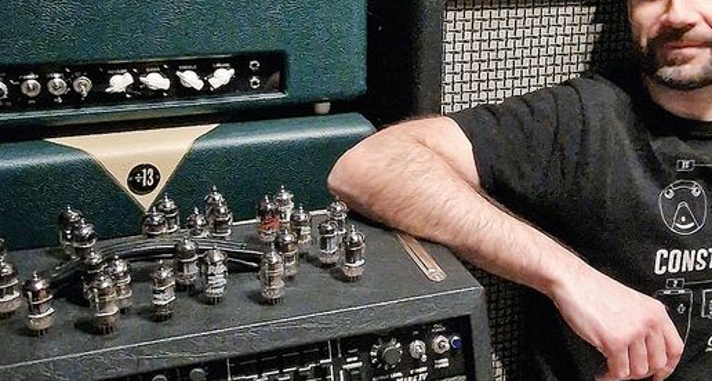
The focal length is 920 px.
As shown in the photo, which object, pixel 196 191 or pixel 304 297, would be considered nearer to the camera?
pixel 304 297

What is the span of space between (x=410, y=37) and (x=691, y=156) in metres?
0.42

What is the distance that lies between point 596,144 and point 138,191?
23.1 inches

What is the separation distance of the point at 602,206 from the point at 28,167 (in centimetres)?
71

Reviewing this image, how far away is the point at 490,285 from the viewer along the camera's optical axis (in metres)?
1.39

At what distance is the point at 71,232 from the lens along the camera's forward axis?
3.33 feet

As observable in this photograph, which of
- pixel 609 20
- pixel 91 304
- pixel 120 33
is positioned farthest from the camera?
pixel 609 20

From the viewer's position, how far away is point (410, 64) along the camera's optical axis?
126 cm

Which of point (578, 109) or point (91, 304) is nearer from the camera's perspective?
point (91, 304)

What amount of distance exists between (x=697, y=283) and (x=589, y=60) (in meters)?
0.37

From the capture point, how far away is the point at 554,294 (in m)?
1.09

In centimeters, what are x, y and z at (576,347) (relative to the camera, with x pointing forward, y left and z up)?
(127, -31, -22)

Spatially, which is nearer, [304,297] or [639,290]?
[304,297]

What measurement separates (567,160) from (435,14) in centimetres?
27

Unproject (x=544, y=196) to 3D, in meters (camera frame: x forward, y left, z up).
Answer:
(1.21, -0.25, -0.01)

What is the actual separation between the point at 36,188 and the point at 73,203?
0.04m

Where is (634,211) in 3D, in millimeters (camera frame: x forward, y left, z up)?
(1202, -373, -30)

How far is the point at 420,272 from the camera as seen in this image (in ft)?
3.36

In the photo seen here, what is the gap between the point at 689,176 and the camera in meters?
1.23

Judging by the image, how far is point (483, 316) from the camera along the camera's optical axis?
997 mm

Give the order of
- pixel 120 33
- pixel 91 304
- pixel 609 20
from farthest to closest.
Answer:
pixel 609 20 > pixel 120 33 > pixel 91 304

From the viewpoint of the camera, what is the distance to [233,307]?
37.8 inches

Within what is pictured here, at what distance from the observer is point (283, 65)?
47.7 inches
